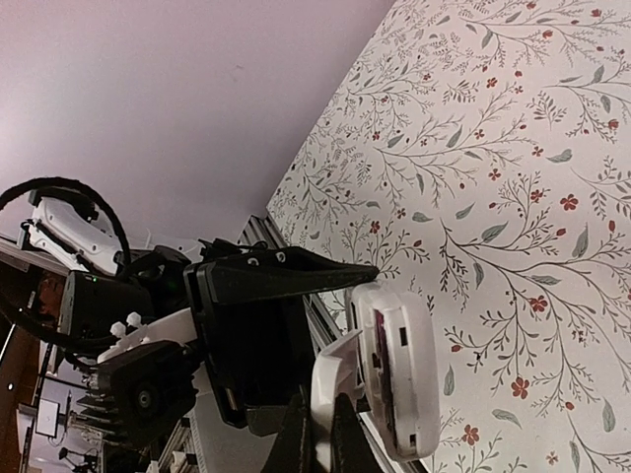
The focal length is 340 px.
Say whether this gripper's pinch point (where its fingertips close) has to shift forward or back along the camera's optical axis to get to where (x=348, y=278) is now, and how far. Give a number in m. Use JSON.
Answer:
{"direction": "forward", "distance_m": 0.048}

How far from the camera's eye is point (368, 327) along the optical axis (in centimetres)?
11.8

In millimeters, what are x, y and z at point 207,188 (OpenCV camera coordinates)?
(-252, -106, 745)

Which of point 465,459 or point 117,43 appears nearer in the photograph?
point 465,459

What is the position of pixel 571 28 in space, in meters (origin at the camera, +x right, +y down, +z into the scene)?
(0.304, -0.247, 0.269)

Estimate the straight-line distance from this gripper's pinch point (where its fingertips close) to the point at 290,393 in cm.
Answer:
8.4

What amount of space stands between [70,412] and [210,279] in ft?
11.790

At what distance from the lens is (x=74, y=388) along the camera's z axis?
259.0 centimetres

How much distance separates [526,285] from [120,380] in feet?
0.993

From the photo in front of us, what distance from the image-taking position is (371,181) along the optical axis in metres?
0.490

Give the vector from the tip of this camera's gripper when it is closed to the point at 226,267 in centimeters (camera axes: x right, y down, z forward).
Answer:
(-4.5, -3.6, 6.6)

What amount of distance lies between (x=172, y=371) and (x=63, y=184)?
14.76 inches

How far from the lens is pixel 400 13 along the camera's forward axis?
1.941ft

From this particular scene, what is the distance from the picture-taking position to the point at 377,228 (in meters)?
0.446

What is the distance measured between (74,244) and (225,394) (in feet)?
0.835

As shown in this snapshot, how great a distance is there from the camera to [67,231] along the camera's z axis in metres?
0.300

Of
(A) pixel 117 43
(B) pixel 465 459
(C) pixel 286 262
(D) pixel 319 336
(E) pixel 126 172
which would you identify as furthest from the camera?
(E) pixel 126 172

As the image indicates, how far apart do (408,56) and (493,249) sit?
1.292ft

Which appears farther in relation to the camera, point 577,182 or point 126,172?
point 126,172

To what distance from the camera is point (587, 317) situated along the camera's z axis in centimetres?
20.3

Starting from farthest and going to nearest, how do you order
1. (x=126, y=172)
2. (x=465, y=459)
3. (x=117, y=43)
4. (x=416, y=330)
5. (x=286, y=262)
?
(x=126, y=172), (x=117, y=43), (x=465, y=459), (x=286, y=262), (x=416, y=330)

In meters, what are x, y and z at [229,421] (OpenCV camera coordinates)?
(-0.052, 0.110, 0.174)

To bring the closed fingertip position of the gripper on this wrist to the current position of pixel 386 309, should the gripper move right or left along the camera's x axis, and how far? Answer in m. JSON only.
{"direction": "right", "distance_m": 0.018}

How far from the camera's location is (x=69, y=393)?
251.7 centimetres

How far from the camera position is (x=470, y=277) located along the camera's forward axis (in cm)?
31.0

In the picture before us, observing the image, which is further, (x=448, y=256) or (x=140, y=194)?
(x=140, y=194)

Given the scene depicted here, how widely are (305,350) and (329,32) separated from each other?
2.366 feet
